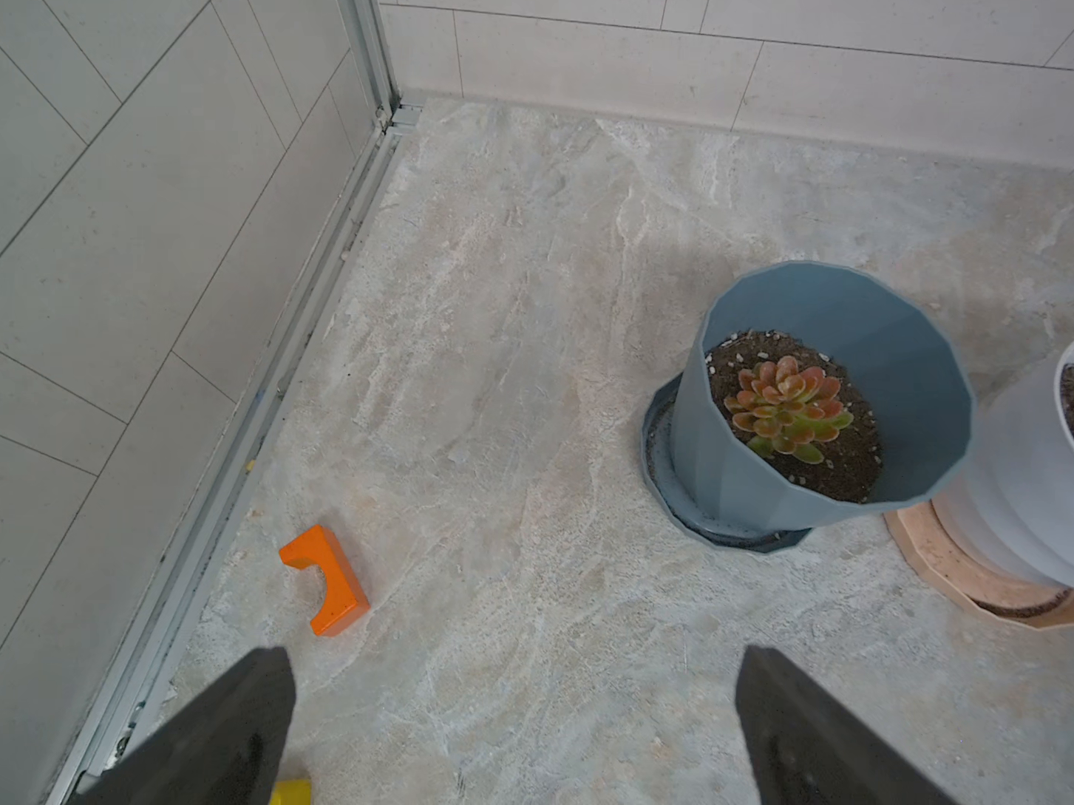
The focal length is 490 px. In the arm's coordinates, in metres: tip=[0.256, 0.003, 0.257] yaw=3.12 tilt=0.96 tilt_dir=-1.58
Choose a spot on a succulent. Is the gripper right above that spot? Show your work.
Succulent: pixel (789, 409)
Going straight down, the gripper lands at: (522, 665)
Offset right in the image ≈ 0.152 m
Offset up in the image ≈ 0.119 m
Image right, in the arm's axes = (cos(yaw), sin(yaw)) = (cos(3.12), sin(3.12)) = (-1.000, 0.022)
Image up, in the arm's axes = (-sin(yaw), cos(yaw)) = (-0.022, -1.000)
Move = offset right × image right + offset up × image up = 0.152 × (-1.000, 0.022) + 0.119 × (-0.022, -1.000) = (-0.155, -0.116) m
Goal = tip + move = (0.256, 0.003) + (-0.155, -0.116) = (0.101, -0.113) m
Distance to move = √((-0.155)² + (-0.116)²) = 0.194 m
Lined up (within 0.02 m)? 0.194 ≥ 0.02, so no
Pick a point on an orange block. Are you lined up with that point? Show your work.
Orange block: pixel (315, 548)
Going straight down, the gripper lands at: (522, 665)
Offset right in the image ≈ -0.133 m
Offset up in the image ≈ 0.063 m
Image right, in the arm's axes = (cos(yaw), sin(yaw)) = (cos(3.12), sin(3.12)) = (-1.000, 0.022)
Image up, in the arm's axes = (-sin(yaw), cos(yaw)) = (-0.022, -1.000)
Move = offset right × image right + offset up × image up = -0.133 × (-1.000, 0.022) + 0.063 × (-0.022, -1.000) = (0.132, -0.066) m
Goal = tip + move = (0.256, 0.003) + (0.132, -0.066) = (0.388, -0.063) m
Distance to move = √(0.132² + (-0.066)²) = 0.148 m
Lined up (within 0.02 m)? 0.148 ≥ 0.02, so no
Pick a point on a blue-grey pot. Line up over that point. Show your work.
Blue-grey pot: pixel (813, 301)
Going straight down, the gripper lands at: (522, 665)
Offset right in the image ≈ 0.185 m
Offset up in the image ≈ 0.188 m
Image right, in the arm's axes = (cos(yaw), sin(yaw)) = (cos(3.12), sin(3.12)) = (-1.000, 0.022)
Image up, in the arm's axes = (-sin(yaw), cos(yaw)) = (-0.022, -1.000)
Move = offset right × image right + offset up × image up = 0.185 × (-1.000, 0.022) + 0.188 × (-0.022, -1.000) = (-0.189, -0.184) m
Goal = tip + move = (0.256, 0.003) + (-0.189, -0.184) = (0.067, -0.181) m
Distance to move = √((-0.189)² + (-0.184)²) = 0.264 m
Lined up already (within 0.02 m)? 0.264 ≥ 0.02, so no
